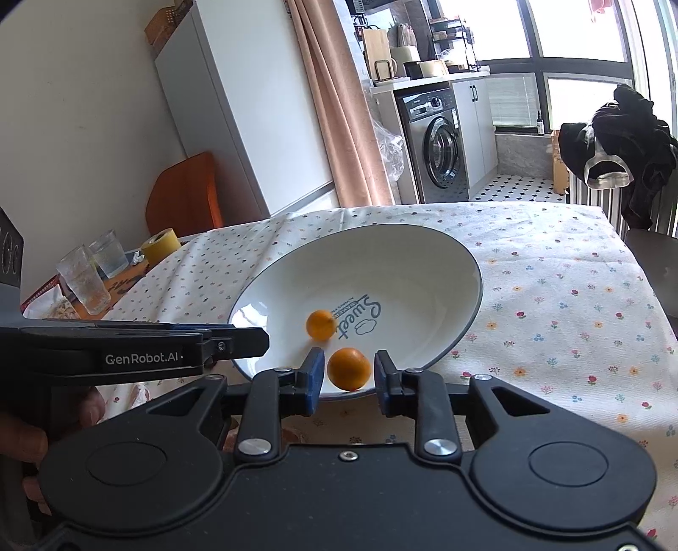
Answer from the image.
Prompt: How far away from the viewer does the small orange fruit sit (centimetres)?
Response: 24.4 cm

Prompt: Tell me the distance from the viewpoint to the orange chair. (in centimetres)
Response: 112.2 cm

Prompt: How wide do my fingers need to spread to hold the small orange fruit (centimetres)?
Response: 2.5 cm

Prompt: Which is closer to where the photo was taken from, the yellow tape roll or the white plate?
Response: the white plate

